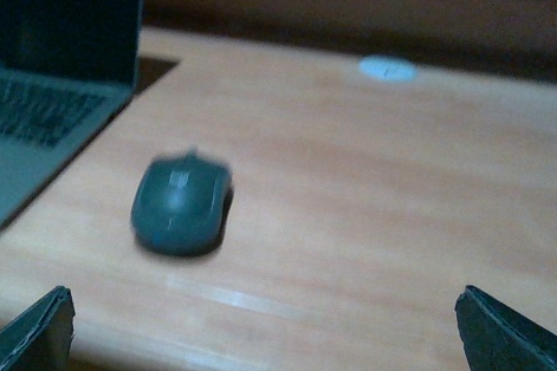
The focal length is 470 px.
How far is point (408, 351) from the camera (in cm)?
24.5
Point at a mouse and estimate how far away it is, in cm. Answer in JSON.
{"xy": [183, 207], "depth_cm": 29.1}
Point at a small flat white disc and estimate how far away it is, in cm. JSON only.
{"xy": [388, 67], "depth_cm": 60.8}
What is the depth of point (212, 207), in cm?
30.1
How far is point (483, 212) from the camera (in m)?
0.353
